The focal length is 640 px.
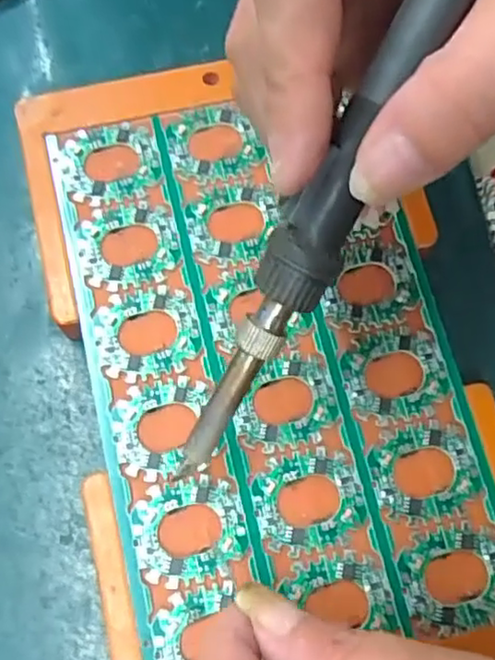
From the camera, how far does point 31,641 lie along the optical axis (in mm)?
199

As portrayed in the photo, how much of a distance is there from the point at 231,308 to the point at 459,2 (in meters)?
0.11

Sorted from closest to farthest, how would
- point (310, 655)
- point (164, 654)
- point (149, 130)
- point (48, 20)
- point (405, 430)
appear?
1. point (310, 655)
2. point (164, 654)
3. point (405, 430)
4. point (149, 130)
5. point (48, 20)

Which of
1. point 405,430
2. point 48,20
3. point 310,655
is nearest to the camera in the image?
point 310,655

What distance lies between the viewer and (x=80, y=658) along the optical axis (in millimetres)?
197

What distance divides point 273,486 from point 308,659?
2.66 inches

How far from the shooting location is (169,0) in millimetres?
293

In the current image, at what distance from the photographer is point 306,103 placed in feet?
0.47

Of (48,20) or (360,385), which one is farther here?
(48,20)

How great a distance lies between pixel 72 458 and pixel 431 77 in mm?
162

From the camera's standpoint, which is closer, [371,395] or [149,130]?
[371,395]

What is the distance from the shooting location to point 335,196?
0.15 meters

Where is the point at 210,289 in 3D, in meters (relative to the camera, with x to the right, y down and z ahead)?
(-0.013, -0.013, 0.225)

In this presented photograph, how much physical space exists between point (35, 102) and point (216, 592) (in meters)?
0.19

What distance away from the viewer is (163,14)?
0.952 feet

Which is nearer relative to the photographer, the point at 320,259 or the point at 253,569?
the point at 320,259

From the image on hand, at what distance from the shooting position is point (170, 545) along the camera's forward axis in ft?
0.64

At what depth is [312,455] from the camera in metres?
0.20

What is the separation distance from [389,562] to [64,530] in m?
0.11

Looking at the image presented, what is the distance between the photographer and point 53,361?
23.3 centimetres

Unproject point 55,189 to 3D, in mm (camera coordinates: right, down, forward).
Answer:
(-70, -50, 240)

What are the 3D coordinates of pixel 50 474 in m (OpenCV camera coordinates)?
(-0.069, 0.050, 0.218)

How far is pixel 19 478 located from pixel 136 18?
0.20m
